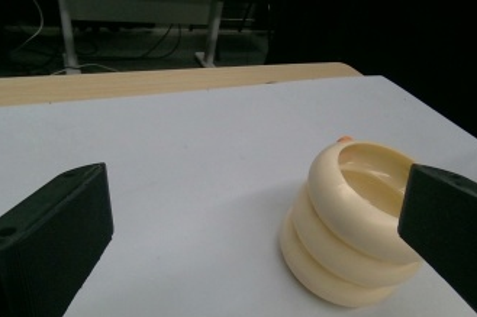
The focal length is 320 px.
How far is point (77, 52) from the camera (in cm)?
165.6
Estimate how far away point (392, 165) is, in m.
0.253
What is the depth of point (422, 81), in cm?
107.2
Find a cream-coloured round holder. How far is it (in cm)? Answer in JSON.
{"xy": [351, 259], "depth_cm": 20.7}
